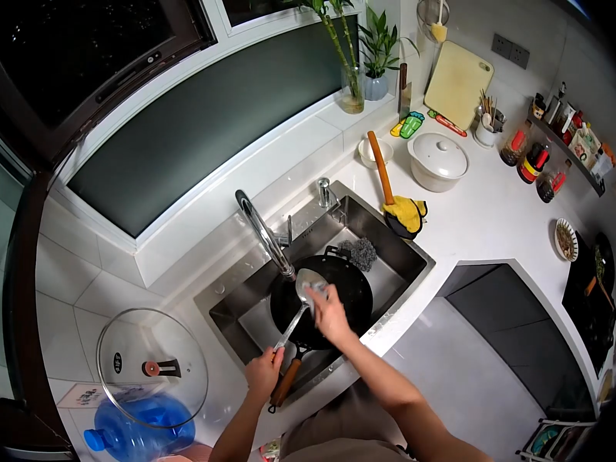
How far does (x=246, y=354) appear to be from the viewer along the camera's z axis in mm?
658

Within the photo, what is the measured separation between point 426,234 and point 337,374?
489 millimetres

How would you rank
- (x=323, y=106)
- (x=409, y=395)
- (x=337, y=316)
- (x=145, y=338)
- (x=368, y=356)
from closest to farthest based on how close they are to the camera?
(x=409, y=395)
(x=368, y=356)
(x=337, y=316)
(x=145, y=338)
(x=323, y=106)

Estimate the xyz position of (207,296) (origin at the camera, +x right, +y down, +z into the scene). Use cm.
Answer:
(-31.6, 20.9, 68.1)

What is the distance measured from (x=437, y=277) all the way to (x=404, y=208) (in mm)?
238

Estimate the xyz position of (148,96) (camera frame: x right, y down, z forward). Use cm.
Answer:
(-33.8, -29.2, 36.2)

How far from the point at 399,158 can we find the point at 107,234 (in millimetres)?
985

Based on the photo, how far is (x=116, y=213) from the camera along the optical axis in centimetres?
49.3

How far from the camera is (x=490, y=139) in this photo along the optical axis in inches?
31.25

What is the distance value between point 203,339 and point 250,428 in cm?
33.9

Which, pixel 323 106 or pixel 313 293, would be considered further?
pixel 323 106

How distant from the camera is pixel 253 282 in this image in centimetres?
83.1

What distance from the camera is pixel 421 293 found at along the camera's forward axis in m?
0.612

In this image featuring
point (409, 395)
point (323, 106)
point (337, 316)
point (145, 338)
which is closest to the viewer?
point (409, 395)

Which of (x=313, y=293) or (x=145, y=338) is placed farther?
(x=145, y=338)

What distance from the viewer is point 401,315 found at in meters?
0.602

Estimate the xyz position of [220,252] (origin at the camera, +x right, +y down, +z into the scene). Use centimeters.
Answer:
(-25.9, 6.4, 67.1)

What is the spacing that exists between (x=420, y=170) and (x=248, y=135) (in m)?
0.579

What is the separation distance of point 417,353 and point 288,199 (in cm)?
123.4

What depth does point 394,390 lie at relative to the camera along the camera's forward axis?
34.4 cm

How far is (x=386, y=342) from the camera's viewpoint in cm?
58.2

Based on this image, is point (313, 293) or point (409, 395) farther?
point (313, 293)

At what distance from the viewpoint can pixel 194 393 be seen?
1.789ft
